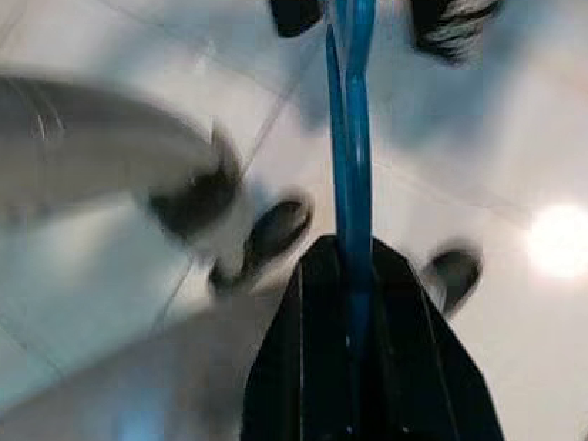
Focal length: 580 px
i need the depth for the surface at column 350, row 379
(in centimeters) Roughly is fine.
7
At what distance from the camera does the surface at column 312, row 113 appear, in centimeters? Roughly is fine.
77
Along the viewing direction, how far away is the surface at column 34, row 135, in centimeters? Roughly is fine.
31
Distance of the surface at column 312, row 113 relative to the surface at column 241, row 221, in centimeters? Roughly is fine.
29
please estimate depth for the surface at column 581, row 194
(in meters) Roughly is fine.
0.67
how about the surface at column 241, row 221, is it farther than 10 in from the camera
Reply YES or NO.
YES.
